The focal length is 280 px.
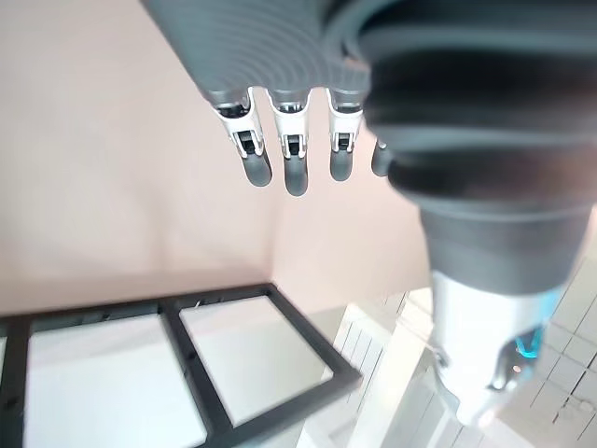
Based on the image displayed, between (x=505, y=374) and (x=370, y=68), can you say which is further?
(x=505, y=374)

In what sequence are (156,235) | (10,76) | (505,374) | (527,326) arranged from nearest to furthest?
(527,326), (505,374), (10,76), (156,235)

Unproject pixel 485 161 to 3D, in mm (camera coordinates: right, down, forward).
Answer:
(38, -15, 60)

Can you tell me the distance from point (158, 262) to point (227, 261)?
0.376 feet

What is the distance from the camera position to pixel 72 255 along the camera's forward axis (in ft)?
1.245

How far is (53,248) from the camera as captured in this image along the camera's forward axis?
14.26 inches

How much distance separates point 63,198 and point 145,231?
0.341ft

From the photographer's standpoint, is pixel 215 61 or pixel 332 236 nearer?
pixel 215 61

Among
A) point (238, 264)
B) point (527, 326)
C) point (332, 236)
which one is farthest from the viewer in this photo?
point (332, 236)

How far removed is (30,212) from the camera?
333 millimetres

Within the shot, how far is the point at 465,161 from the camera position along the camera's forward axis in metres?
0.061

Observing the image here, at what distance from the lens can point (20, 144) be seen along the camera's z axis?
0.304 meters

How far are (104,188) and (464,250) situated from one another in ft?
1.403

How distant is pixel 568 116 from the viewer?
4.8 centimetres

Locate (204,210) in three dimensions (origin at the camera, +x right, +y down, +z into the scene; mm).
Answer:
(-166, -35, 456)

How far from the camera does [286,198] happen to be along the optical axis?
0.529 metres

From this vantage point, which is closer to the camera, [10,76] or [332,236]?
[10,76]

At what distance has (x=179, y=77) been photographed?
0.352 metres

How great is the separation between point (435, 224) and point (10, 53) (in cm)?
41.7

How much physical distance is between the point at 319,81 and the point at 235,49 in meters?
0.019

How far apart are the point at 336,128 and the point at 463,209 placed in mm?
89

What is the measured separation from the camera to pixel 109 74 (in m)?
0.322

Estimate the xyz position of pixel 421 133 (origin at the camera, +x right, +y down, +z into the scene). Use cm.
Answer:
(2.5, -2.1, 6.1)
